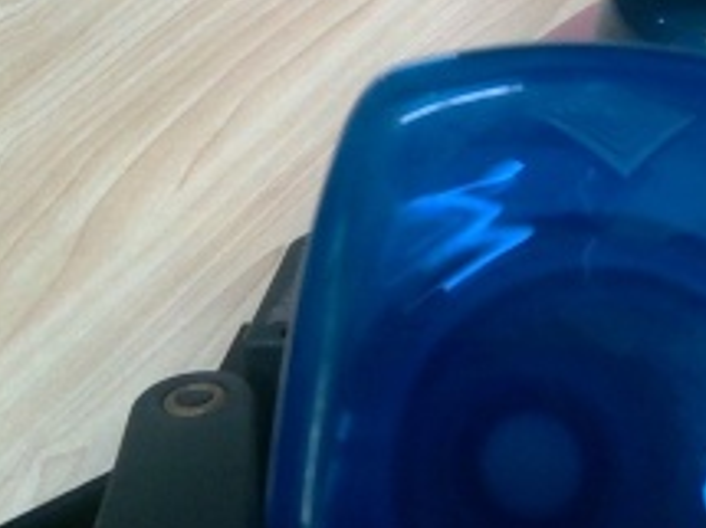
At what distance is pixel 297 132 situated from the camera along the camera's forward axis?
271 millimetres

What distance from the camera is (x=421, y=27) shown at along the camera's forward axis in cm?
28.0

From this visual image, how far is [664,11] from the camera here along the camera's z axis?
0.309 ft

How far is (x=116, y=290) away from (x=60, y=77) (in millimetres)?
98

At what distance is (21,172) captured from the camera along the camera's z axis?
283 millimetres

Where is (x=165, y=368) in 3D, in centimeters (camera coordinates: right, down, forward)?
(-6.2, 3.5, 24.6)

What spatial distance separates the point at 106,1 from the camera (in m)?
0.307

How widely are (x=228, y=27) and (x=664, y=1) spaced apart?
22.8 centimetres

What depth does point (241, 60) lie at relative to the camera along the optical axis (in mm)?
287

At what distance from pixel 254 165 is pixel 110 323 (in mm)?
75

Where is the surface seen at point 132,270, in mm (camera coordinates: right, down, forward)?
(-77, 2, 261)

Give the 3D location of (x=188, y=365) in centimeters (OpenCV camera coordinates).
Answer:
(-5.4, 3.4, 24.5)

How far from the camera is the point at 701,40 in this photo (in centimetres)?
9.5

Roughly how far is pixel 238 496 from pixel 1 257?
0.787 ft

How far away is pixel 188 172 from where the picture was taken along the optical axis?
0.272 m

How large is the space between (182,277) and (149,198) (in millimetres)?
35

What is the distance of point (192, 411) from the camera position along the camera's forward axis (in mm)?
76
